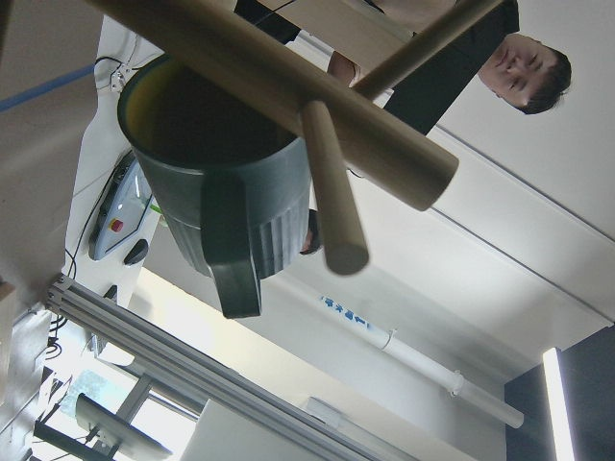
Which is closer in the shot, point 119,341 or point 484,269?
point 119,341

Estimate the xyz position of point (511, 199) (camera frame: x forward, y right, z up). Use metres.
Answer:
(2.486, 1.133, 0.188)

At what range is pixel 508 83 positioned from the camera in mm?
1367

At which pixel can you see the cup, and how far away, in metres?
[212,173], 0.161 metres

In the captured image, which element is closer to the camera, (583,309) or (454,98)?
(454,98)

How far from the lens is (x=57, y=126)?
462 millimetres

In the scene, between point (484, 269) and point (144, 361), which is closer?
point (144, 361)

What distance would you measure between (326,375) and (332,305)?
0.43 m

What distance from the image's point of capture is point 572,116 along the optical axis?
7.078 ft

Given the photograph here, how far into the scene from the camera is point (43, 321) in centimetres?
74.6

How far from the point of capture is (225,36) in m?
0.15

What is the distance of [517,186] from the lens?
2.43 meters

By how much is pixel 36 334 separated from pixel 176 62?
28.33 inches

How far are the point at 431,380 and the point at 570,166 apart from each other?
1631 mm

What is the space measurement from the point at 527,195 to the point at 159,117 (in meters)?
2.58

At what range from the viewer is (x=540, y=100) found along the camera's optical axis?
131.5cm

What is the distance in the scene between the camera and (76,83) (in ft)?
1.48

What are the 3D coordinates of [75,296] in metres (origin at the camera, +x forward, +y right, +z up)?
(0.683, -0.355, -0.097)
